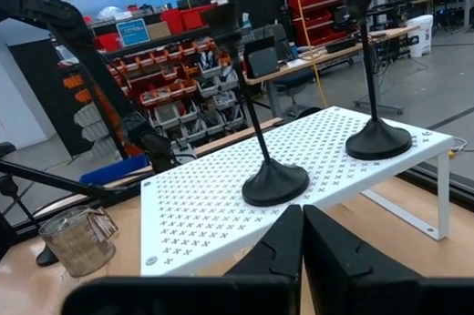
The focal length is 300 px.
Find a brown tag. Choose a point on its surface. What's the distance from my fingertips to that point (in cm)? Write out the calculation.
Where the fingertips would meet: pixel (298, 215), depth ≈ 10.9 cm
Brown tag: pixel (103, 226), depth ≈ 49.1 cm
Ahead = object depth - fingertip depth = 49.1 - 10.9 = 38.2 cm
Right of the fingertips ≈ -28.9 cm
Down from the fingertips ≈ 8.4 cm
Distance = √(ahead² + right² + down²) = √(38.2² + (-28.9)² + 8.4²) = 48.6 cm
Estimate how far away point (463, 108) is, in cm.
270.7
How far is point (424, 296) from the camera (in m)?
0.035
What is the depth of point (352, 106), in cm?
334.3
